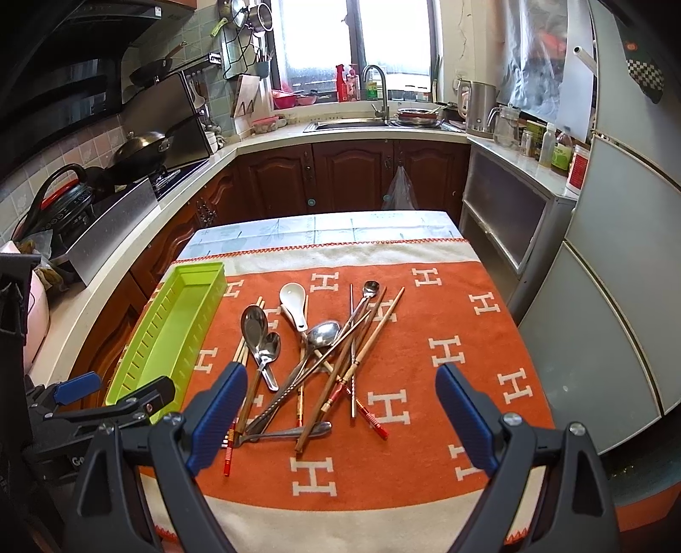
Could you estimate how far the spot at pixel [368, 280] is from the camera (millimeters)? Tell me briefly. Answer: From the viewpoint of this photo, the spot at pixel [368, 280] is 433mm away.
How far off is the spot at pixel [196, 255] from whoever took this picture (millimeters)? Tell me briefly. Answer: The z-distance from the camera to the spot at pixel [196, 255] is 541mm.
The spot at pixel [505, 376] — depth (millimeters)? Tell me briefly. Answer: Measured from the camera, the spot at pixel [505, 376] is 284mm away.
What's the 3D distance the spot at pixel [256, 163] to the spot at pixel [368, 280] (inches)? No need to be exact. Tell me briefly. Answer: From the spot at pixel [256, 163] to the spot at pixel [368, 280] it is 37in.
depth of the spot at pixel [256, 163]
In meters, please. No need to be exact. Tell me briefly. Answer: The spot at pixel [256, 163] lies at roughly 1.05m from the camera.
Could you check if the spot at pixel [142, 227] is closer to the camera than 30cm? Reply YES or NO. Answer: NO
